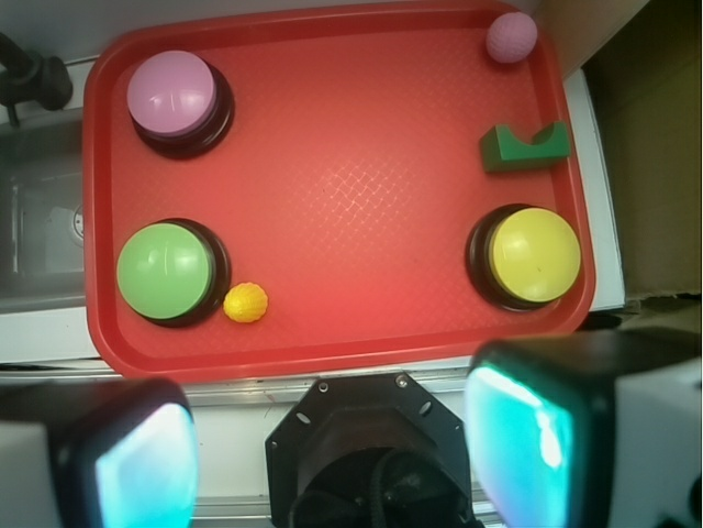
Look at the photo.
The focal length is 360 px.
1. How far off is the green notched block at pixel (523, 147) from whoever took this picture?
Approximately 285 mm.
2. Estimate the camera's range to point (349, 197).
Approximately 308 mm.
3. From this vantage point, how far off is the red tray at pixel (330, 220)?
Approximately 306 mm.
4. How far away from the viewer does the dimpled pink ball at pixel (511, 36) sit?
Approximately 287 mm.
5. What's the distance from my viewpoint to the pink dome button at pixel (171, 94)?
Approximately 285 mm.
